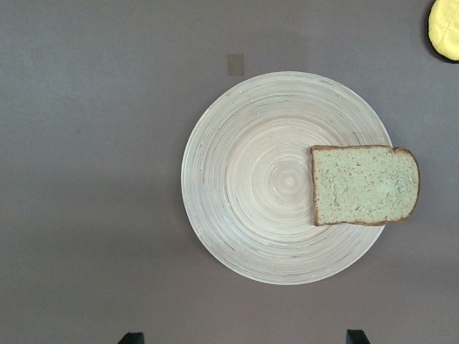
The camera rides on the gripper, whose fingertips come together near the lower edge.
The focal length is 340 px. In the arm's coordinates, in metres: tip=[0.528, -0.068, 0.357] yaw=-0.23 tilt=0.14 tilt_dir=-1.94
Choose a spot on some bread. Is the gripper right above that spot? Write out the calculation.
Bread: pixel (366, 185)
Where the gripper would land: (266, 198)
Offset right in the picture ≈ 0.137 m
Offset up in the picture ≈ 0.024 m
Picture right, in the arm's axes = (cos(yaw), sin(yaw)) = (cos(-0.23), sin(-0.23)) = (0.974, -0.228)
Picture up, in the arm's axes = (-sin(yaw), cos(yaw)) = (0.228, 0.974)
Move = offset right × picture right + offset up × picture up = 0.137 × (0.974, -0.228) + 0.024 × (0.228, 0.974) = (0.139, -0.008) m
Goal = tip + move = (0.528, -0.068) + (0.139, -0.008) = (0.667, -0.076) m
Length of the move = √(0.139² + (-0.008)²) = 0.139 m
Lined up (within 0.02 m)? 0.139 ≥ 0.02, so no
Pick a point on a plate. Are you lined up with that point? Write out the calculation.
Plate: pixel (247, 181)
Where the gripper would land: (266, 198)
Offset right in the picture ≈ -0.029 m
Offset up in the picture ≈ 0.026 m
Picture right, in the arm's axes = (cos(yaw), sin(yaw)) = (cos(-0.23), sin(-0.23)) = (0.974, -0.228)
Picture up, in the arm's axes = (-sin(yaw), cos(yaw)) = (0.228, 0.974)
Move = offset right × picture right + offset up × picture up = -0.029 × (0.974, -0.228) + 0.026 × (0.228, 0.974) = (-0.022, 0.032) m
Goal = tip + move = (0.528, -0.068) + (-0.022, 0.032) = (0.506, -0.036) m
Length of the move = √((-0.022)² + 0.032²) = 0.039 m
Lined up (within 0.02 m)? 0.039 ≥ 0.02, so no
